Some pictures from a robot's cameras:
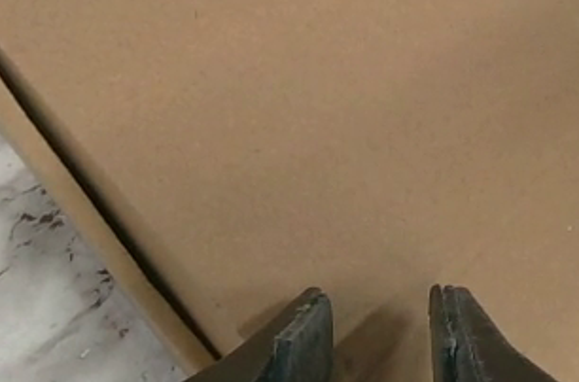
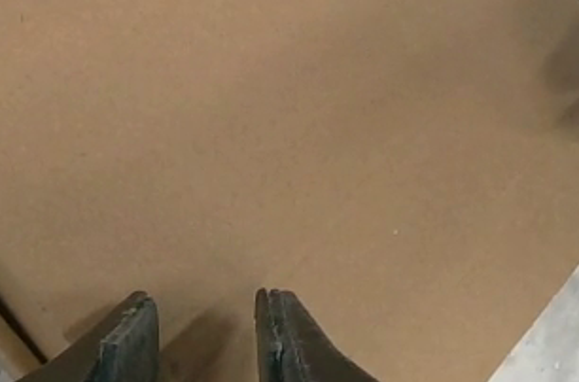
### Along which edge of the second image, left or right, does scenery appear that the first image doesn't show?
right

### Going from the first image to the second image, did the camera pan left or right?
right

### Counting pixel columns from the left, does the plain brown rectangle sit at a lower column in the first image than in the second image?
no

